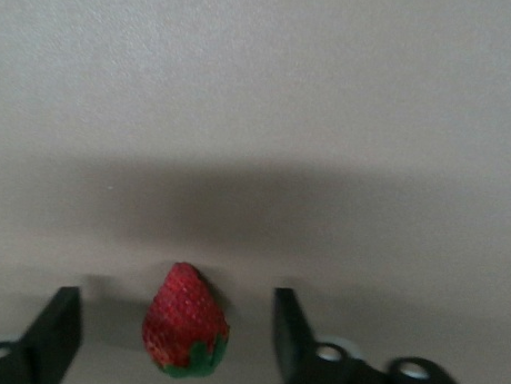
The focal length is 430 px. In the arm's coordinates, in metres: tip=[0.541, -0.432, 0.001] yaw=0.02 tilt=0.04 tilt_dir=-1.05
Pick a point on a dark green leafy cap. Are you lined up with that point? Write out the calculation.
Dark green leafy cap: at (199, 361)
Where the gripper would land: (176, 305)
Gap right in the image ~ 0.009 m
Gap up in the image ~ -0.012 m
Image right, in the arm's axes = (cos(yaw), sin(yaw)) = (cos(0.02), sin(0.02)) = (1.000, 0.020)
Image up, in the arm's axes = (-sin(yaw), cos(yaw)) = (-0.020, 1.000)
Move = gap right * image right + gap up * image up = 0.009 * (1.000, 0.020) + (-0.012) * (-0.020, 1.000) = (0.009, -0.012) m
Goal = tip + move = (0.541, -0.432) + (0.009, -0.012) = (0.550, -0.444) m
Length of the move = sqrt(0.009**2 + (-0.012)**2) = 0.015 m
Lined up (within 0.02 m)? 0.015 < 0.02, so yes
